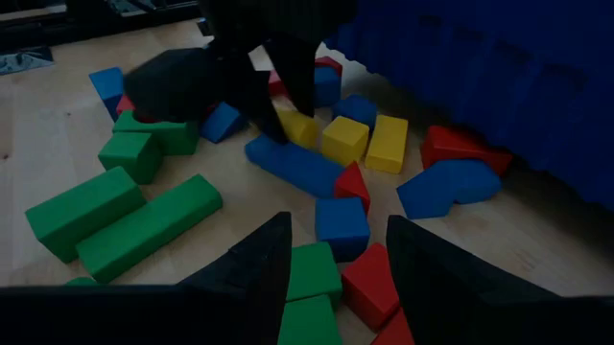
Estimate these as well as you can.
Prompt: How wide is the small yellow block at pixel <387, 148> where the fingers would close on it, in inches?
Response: 1.1

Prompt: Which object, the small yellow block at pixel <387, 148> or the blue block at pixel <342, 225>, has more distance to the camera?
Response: small yellow block

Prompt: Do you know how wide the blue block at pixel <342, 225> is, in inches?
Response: 1.2

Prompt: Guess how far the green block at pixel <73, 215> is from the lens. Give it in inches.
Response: 7.4

